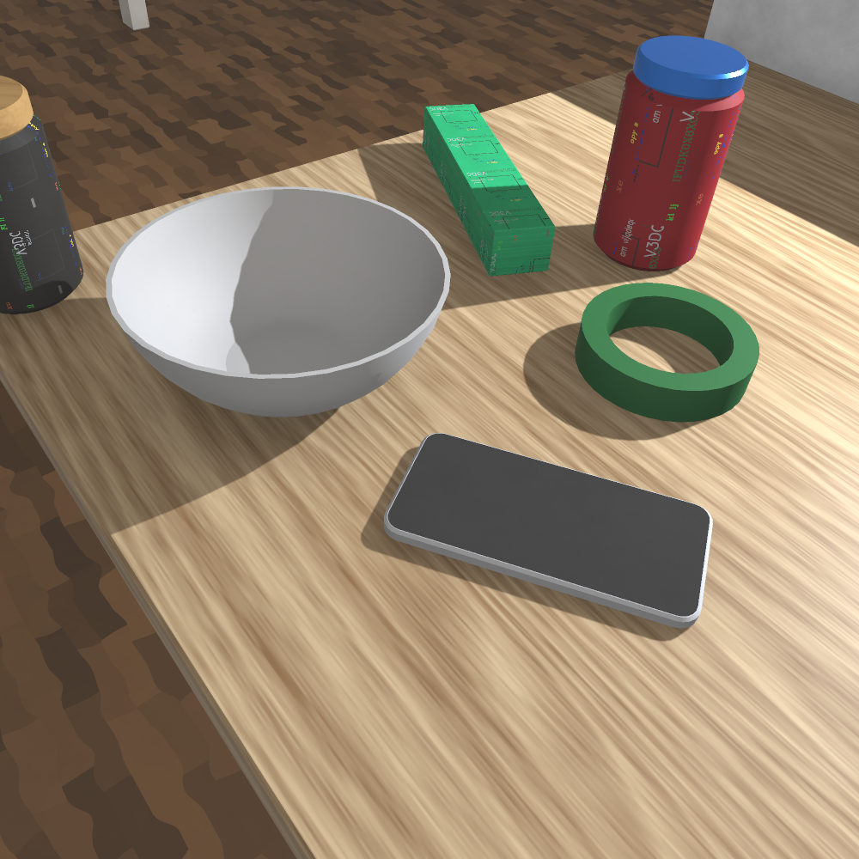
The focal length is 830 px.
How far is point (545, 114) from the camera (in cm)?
77.4
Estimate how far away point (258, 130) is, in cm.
224.6
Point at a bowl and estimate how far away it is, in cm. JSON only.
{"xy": [279, 297], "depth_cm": 52.7}
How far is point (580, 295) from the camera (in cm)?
56.4
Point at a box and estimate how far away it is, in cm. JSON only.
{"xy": [487, 191], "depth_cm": 58.7}
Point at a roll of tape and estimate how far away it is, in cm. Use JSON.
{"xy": [654, 385], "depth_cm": 46.2}
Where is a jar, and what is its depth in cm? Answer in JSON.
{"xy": [668, 150], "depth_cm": 52.2}
